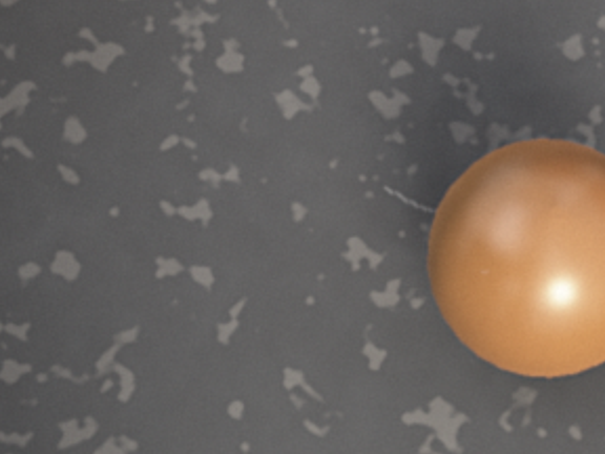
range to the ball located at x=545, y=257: 48.1cm
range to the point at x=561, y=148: 49.6cm
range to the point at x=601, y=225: 48.4cm
